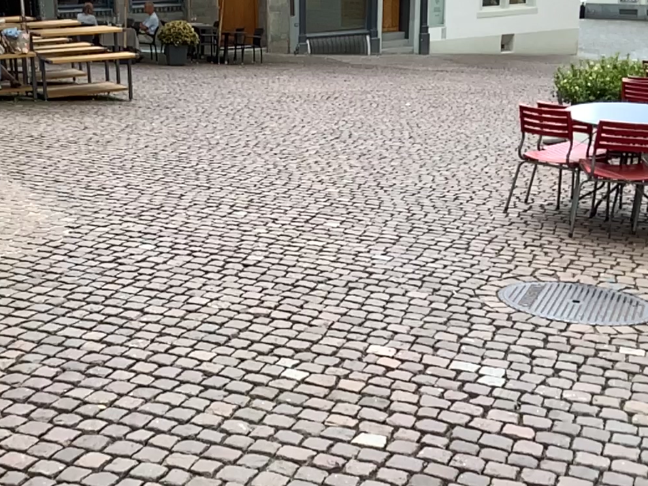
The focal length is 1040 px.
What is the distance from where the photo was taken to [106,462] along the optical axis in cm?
311

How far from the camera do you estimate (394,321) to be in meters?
4.64

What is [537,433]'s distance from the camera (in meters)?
3.57

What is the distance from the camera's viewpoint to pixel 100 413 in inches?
136

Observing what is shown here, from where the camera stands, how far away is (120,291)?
4.69m

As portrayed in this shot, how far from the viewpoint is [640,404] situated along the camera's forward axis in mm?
3918

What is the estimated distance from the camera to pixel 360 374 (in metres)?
3.98

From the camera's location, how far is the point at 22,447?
317cm

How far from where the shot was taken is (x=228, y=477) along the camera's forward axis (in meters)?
3.07
